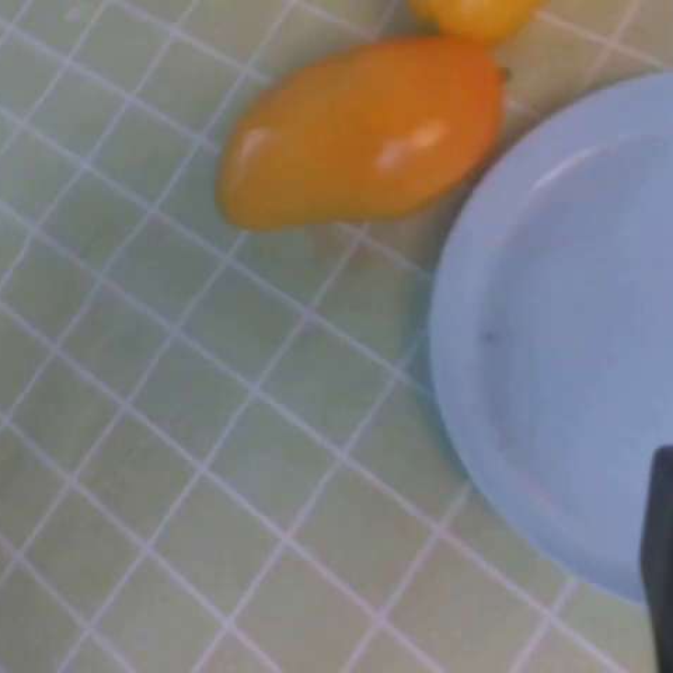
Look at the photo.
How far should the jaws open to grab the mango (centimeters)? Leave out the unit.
6.5

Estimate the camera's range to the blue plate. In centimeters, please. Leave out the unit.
31.9

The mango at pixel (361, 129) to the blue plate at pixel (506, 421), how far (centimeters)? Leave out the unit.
12.2

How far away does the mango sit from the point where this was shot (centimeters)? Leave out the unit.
31.8

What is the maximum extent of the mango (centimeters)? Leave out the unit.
10.9

